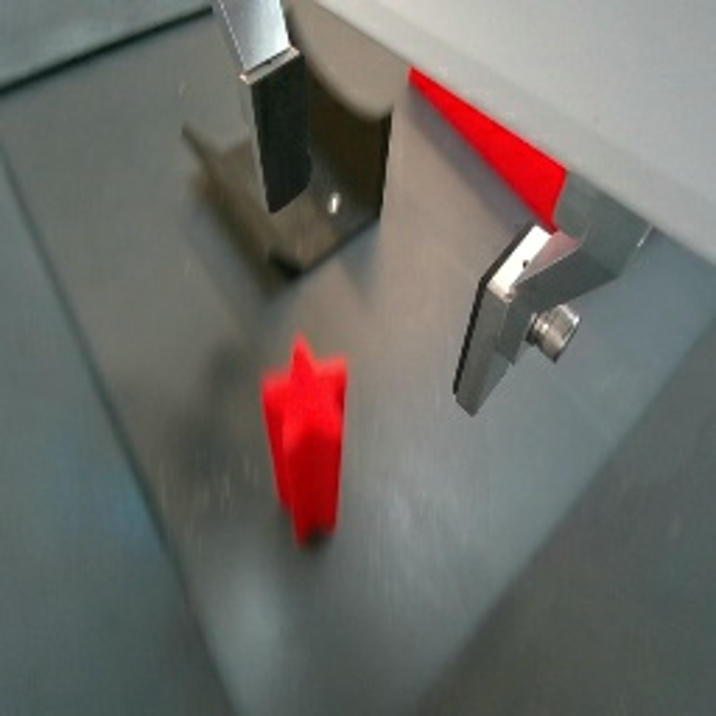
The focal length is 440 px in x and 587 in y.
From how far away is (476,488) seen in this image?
0.870 feet

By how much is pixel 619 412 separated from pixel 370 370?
0.169 metres

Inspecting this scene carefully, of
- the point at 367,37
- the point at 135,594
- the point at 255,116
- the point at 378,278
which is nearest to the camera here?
the point at 255,116

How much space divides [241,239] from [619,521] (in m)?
0.286

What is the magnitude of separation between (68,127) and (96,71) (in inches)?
2.61

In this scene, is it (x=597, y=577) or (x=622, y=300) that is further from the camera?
(x=622, y=300)

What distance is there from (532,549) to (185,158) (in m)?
0.348

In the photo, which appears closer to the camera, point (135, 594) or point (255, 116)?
point (255, 116)

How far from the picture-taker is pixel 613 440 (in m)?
0.283

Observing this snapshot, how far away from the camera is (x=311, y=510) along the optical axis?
0.219 metres

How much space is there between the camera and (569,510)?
26.2 cm

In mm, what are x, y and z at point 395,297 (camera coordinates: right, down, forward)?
(34, -33, 322)

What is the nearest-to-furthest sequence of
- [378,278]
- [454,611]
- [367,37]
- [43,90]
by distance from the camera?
[454,611] < [378,278] < [43,90] < [367,37]

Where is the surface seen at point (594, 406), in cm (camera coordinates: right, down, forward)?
(16.5, 2.5, 29.2)

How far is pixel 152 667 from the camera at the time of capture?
0.192 meters

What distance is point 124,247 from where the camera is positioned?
33.0 centimetres

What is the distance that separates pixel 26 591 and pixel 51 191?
26.7 cm

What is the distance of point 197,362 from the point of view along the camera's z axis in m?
0.292

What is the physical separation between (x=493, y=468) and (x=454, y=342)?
7.2 cm

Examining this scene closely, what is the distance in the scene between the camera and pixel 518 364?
303 millimetres

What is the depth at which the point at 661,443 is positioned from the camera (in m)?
0.257

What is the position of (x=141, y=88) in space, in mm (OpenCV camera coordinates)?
(-198, -193, 411)

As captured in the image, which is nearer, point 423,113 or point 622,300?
point 622,300
